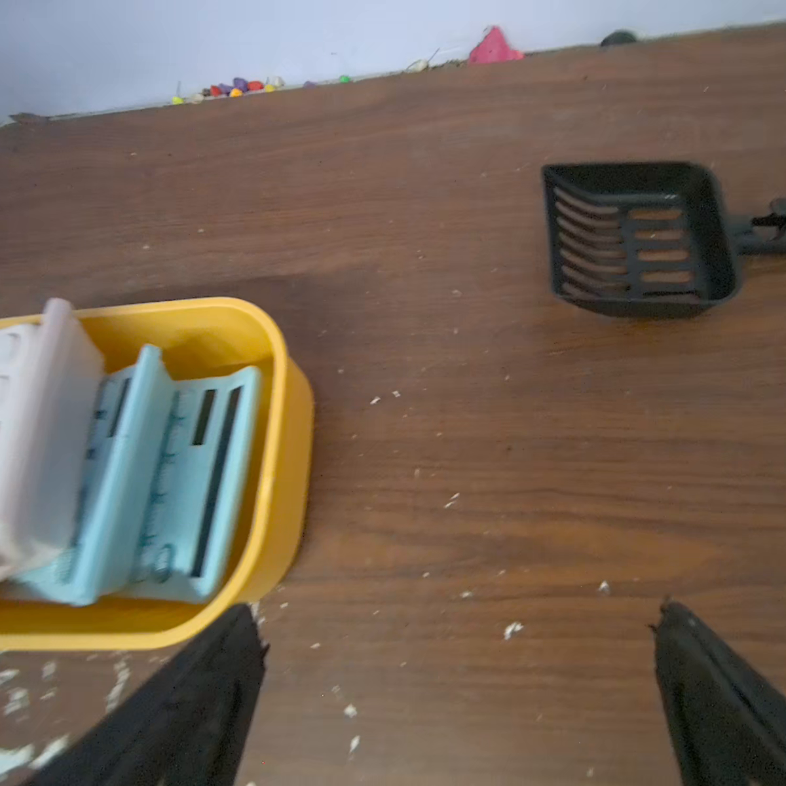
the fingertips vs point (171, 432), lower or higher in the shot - lower
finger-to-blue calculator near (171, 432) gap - 241 millimetres
